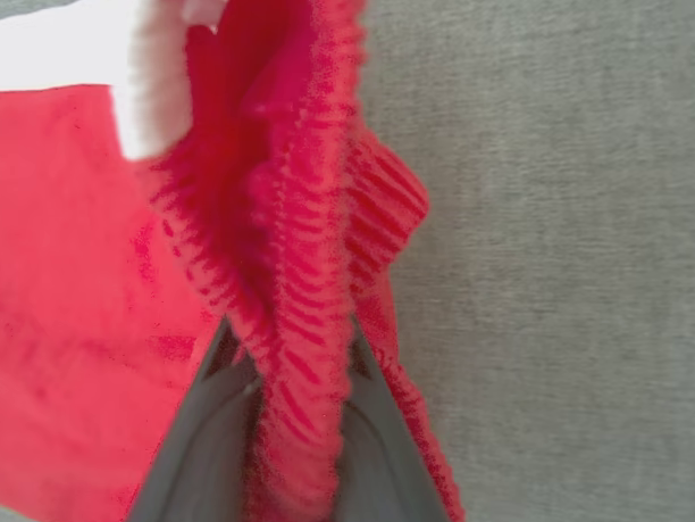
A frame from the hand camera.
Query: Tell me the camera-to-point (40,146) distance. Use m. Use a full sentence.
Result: Point (40,146) appears at a camera distance of 0.172 m.
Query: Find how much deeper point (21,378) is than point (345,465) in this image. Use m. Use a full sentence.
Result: The depth gap between point (345,465) and the farther point (21,378) is 0.109 m.
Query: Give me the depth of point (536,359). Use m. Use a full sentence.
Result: In camera coordinates, point (536,359) has a depth of 0.129 m.
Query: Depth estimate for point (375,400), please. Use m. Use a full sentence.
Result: Seen from the camera, point (375,400) lies at a depth of 0.074 m.
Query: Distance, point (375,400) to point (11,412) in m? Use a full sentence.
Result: The 3D distance between point (375,400) and point (11,412) comes to 0.157 m.
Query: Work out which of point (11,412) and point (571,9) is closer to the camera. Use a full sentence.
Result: Weighing point (11,412) against point (571,9) for camera distance, the nearer is point (571,9).
